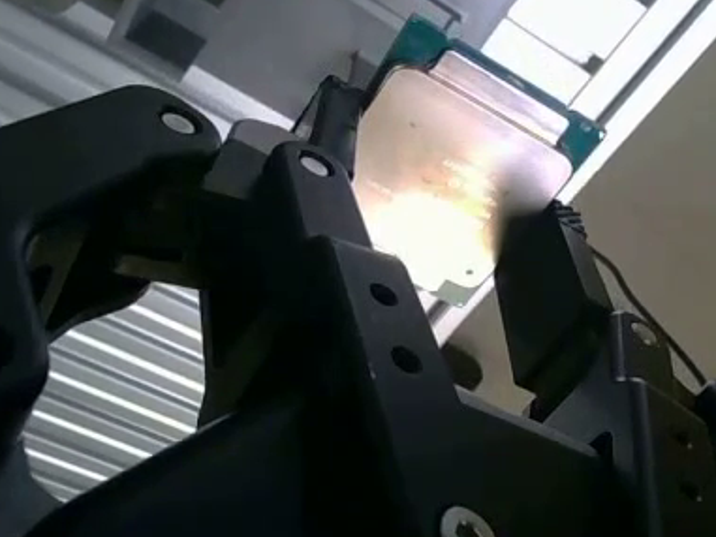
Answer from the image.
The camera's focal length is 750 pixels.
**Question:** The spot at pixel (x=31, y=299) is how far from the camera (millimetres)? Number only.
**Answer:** 72

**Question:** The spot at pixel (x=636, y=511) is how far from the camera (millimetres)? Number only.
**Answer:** 79

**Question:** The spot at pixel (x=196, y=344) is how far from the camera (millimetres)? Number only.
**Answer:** 465

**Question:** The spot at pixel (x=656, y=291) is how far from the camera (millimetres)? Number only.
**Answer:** 1457

